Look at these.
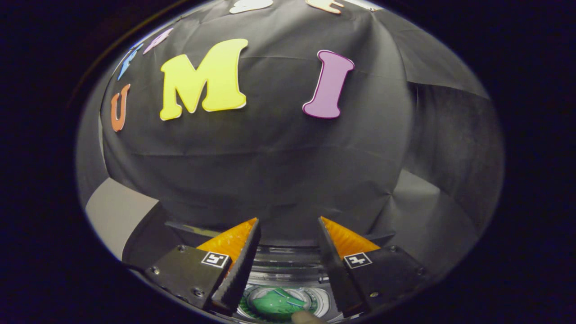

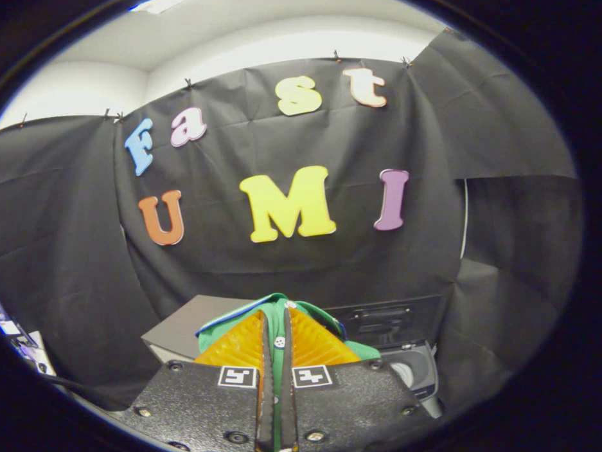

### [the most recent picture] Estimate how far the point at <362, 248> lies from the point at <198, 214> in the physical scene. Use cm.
about 74.1cm

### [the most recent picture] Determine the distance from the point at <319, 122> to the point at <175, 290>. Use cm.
about 119.7cm

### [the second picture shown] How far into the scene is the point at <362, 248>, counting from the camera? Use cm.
about 81.5cm

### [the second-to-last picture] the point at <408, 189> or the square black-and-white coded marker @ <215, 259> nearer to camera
the square black-and-white coded marker @ <215, 259>

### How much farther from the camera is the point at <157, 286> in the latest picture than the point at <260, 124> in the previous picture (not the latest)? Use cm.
56.2cm

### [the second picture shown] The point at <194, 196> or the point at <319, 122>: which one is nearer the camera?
the point at <319, 122>

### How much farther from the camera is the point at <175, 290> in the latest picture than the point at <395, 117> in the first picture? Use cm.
55.8cm

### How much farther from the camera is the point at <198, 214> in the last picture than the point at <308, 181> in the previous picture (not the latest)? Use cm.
33.7cm

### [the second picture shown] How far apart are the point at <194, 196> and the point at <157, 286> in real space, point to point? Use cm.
about 70.4cm

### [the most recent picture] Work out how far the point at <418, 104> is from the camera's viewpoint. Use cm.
about 64.8cm

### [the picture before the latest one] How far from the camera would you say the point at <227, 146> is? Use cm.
about 44.8cm

